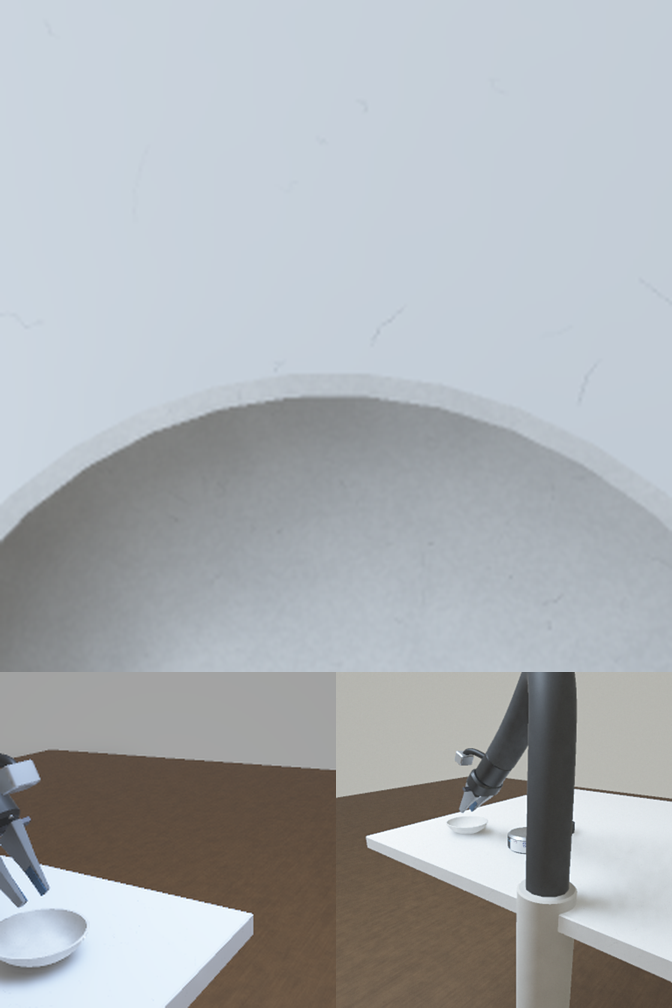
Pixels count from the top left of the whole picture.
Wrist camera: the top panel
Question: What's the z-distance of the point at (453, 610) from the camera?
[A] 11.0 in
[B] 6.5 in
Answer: B

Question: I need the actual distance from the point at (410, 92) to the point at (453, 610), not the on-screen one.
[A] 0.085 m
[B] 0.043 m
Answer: A

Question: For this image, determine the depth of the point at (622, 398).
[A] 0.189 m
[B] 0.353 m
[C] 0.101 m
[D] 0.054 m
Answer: A

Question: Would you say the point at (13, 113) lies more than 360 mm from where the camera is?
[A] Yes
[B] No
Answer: B

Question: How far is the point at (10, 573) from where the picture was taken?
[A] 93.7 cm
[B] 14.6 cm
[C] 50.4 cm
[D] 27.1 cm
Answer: B

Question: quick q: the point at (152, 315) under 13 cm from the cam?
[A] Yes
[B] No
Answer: B

